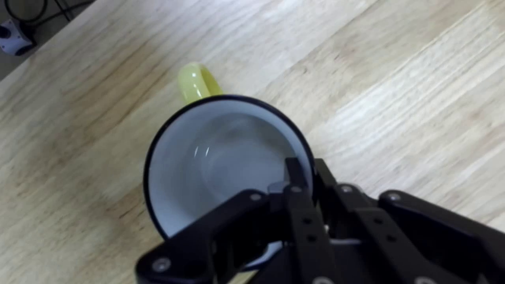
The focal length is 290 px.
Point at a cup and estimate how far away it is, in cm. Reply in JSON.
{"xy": [223, 144], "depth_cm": 20.0}
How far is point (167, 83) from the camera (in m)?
0.239
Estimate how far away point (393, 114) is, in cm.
23.7
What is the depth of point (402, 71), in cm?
23.4
